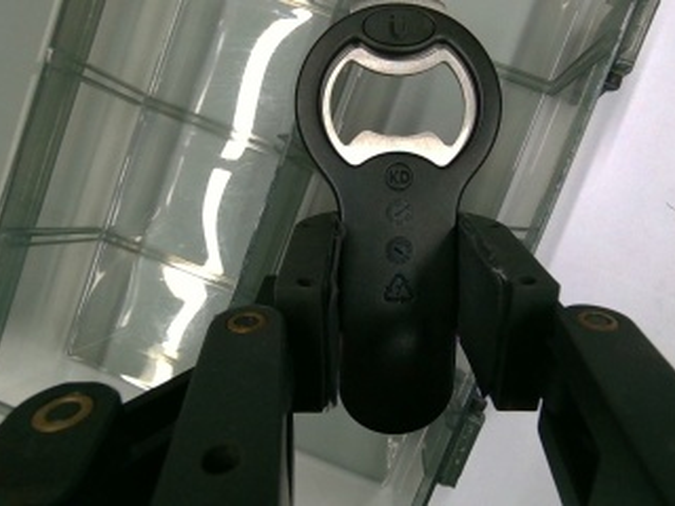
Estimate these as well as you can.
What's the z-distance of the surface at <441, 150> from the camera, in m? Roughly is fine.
0.09 metres
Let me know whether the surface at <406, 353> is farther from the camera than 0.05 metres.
Yes
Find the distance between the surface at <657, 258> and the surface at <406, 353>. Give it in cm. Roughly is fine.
10 centimetres
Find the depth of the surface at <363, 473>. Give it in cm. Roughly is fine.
16 centimetres
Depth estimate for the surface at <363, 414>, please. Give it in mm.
97 millimetres
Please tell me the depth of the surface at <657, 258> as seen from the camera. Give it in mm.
141 millimetres
